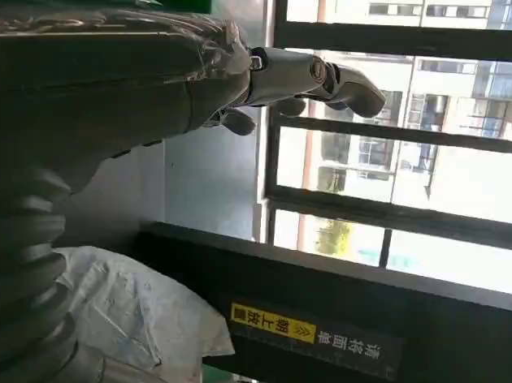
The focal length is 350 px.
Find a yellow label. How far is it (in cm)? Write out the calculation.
Position in the image: (251, 316)
Edges: (231, 311), (314, 334)
Apparent size = √((314 − 231)² + (334 − 311)²) = 86 px
True size ≈ 8.8 cm
Depth = focal length × true size ÷ apparent size = 350 × 8.8 ÷ 86 = 35.8 cm
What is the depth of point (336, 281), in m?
0.316
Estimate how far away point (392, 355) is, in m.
0.307
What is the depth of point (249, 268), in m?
0.344
